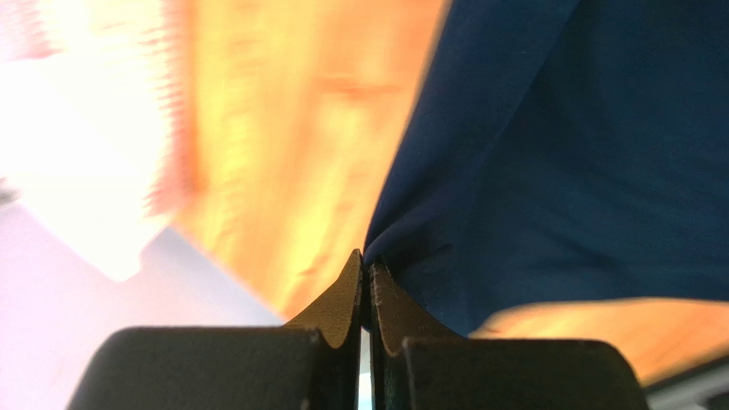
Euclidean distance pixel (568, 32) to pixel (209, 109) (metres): 0.31
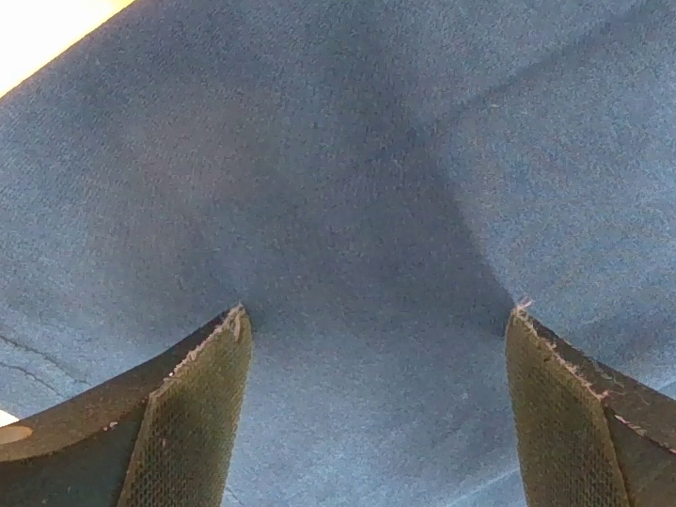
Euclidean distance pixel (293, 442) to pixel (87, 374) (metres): 0.06
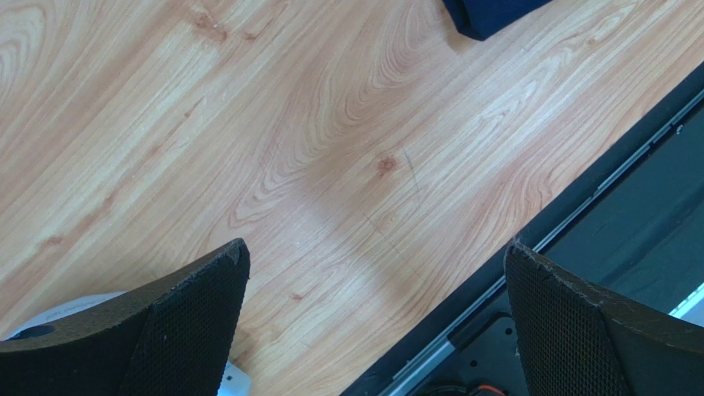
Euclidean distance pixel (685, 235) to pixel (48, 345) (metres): 0.43
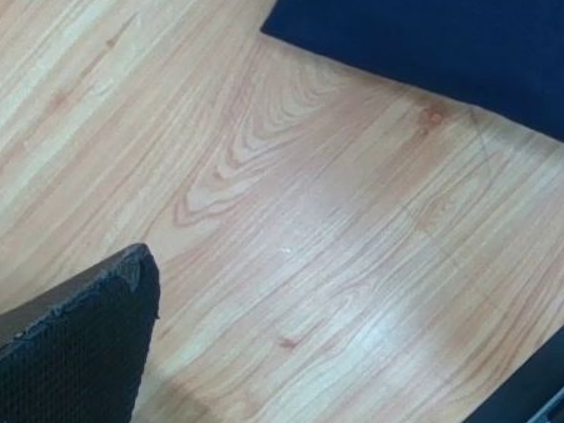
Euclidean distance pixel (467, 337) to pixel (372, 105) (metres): 0.12
